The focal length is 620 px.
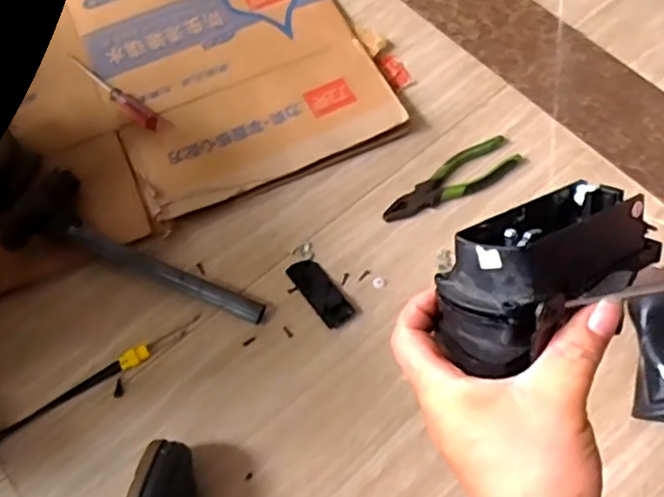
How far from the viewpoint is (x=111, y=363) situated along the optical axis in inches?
28.68

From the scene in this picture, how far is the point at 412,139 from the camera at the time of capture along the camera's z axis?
2.791 feet

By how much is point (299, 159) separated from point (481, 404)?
583mm

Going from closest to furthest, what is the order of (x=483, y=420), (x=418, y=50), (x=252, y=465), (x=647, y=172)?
(x=483, y=420) → (x=252, y=465) → (x=647, y=172) → (x=418, y=50)

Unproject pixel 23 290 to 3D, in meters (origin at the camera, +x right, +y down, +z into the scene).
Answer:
(-0.384, 0.053, 0.778)

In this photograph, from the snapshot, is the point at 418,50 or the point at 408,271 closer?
the point at 408,271

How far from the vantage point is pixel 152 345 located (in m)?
0.740

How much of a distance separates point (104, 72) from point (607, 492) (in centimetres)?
84.6

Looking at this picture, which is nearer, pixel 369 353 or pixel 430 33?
pixel 369 353

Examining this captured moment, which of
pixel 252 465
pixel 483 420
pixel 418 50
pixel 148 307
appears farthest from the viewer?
pixel 418 50

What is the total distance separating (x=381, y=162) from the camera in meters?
0.834

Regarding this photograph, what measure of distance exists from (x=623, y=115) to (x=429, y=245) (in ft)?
1.131

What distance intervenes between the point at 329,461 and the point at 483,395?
436 millimetres

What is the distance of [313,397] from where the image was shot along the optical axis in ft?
2.339

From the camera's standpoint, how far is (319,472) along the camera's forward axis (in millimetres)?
677

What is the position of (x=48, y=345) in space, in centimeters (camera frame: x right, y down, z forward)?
(-33.7, 11.5, 74.2)

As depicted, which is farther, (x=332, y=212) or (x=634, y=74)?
(x=634, y=74)

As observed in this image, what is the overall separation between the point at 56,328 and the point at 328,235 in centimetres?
34.9

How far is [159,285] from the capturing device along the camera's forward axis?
75.1 centimetres

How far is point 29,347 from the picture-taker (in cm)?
74.2

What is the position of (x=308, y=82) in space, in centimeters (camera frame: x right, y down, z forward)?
(-3.2, -23.5, 88.0)

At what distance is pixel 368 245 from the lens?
2.608 ft

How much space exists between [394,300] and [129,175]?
384 millimetres
